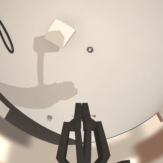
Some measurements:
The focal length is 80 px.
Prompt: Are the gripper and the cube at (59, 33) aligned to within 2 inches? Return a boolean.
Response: False

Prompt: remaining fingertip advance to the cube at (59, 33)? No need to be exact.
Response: Close to 5 centimeters.

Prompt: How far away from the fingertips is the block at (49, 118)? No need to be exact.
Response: About 25 centimeters from the block at (49, 118).

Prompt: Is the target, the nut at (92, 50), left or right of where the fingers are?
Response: Looks like right.

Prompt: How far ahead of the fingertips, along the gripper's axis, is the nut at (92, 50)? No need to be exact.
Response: 9 centimeters.

